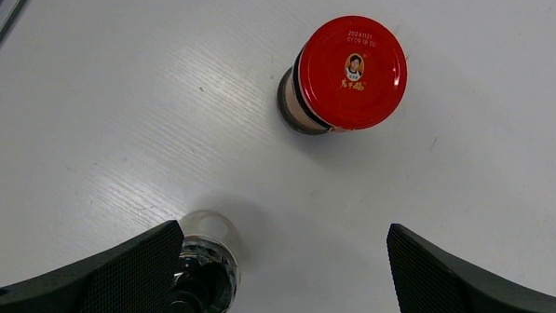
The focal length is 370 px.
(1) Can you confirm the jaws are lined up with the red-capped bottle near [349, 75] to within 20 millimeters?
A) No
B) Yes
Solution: A
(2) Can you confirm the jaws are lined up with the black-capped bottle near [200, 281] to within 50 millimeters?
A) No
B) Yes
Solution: A
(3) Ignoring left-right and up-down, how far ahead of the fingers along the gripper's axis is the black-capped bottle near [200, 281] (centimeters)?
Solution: 1.4 centimeters.
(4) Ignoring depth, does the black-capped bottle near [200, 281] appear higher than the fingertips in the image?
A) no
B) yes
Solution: A
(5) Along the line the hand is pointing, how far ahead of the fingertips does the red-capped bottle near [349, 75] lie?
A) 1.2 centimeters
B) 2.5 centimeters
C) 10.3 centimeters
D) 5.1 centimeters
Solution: C
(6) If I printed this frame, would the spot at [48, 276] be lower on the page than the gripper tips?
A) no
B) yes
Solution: B
